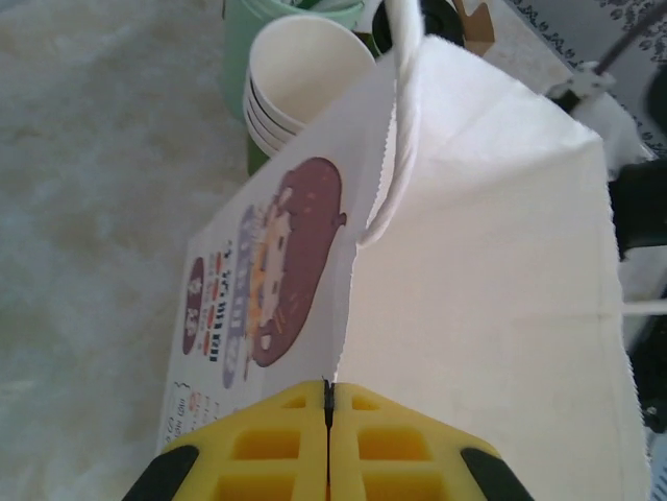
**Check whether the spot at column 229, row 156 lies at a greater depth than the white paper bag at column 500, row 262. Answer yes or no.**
yes

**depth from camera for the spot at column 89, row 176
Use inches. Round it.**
approx. 14 inches

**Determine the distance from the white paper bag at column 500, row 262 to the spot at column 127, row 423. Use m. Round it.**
approx. 0.30 metres

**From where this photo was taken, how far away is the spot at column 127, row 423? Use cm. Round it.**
approx. 32 centimetres

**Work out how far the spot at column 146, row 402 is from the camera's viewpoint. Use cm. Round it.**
approx. 33 centimetres

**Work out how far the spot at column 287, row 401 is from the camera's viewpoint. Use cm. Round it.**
approx. 8 centimetres

